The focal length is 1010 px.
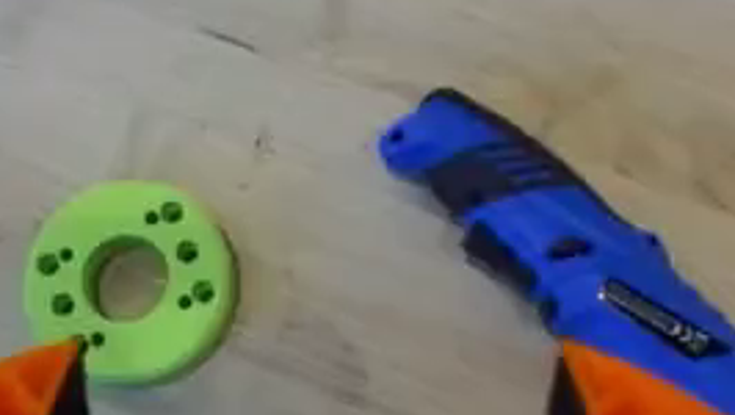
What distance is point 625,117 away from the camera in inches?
17.97

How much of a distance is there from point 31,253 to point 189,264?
0.221 feet

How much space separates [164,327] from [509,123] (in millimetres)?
175

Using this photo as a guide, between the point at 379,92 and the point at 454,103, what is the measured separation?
55 mm

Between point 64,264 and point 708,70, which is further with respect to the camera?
point 708,70

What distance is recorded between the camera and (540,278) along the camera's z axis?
1.269ft

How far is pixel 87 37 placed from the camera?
0.473m

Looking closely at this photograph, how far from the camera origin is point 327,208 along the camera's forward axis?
1.457 ft

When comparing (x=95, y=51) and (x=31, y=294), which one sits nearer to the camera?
(x=31, y=294)

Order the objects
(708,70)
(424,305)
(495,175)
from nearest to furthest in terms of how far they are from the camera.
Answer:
1. (495,175)
2. (424,305)
3. (708,70)

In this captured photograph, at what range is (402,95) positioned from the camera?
1.514ft

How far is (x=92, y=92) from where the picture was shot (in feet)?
1.520

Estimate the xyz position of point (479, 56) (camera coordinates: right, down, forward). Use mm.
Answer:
(49, -67, 467)

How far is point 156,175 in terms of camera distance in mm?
449

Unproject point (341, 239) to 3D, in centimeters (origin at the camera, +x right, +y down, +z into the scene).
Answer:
(-1.2, 1.4, 43.9)

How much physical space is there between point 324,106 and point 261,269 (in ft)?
0.264

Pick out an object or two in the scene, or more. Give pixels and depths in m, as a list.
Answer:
- utility knife [592,280]: 0.375 m

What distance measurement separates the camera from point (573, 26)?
0.472 meters
